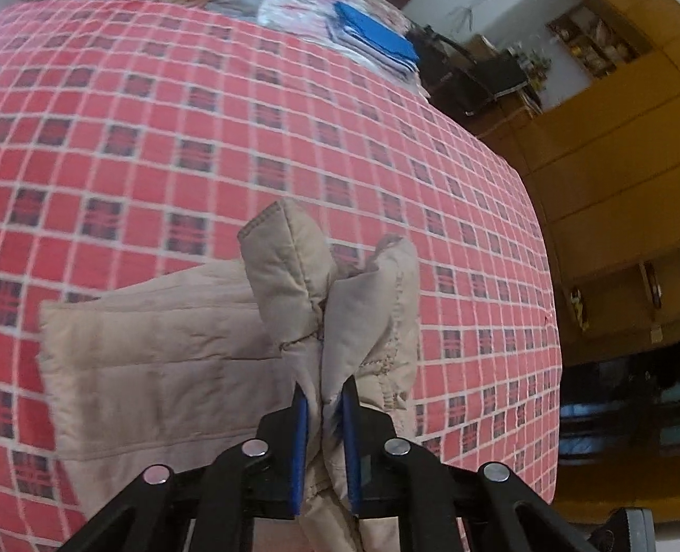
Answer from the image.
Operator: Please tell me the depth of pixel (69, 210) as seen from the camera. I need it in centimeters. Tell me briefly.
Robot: Along the camera's viewing axis, pixel (69, 210) is 20.0 cm out.
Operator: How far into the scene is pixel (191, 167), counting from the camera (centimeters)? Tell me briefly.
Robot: Pixel (191, 167) sits 27.3 cm from the camera.
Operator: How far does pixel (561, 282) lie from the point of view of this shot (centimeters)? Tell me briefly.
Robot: The camera sees pixel (561, 282) at a depth of 134.1 cm.
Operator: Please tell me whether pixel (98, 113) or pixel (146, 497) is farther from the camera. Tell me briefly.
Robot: Looking at pixel (98, 113) and pixel (146, 497), the one further back is pixel (98, 113).
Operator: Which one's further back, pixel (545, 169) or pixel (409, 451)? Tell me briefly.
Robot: Out of pixel (545, 169) and pixel (409, 451), the one further from the camera is pixel (545, 169).
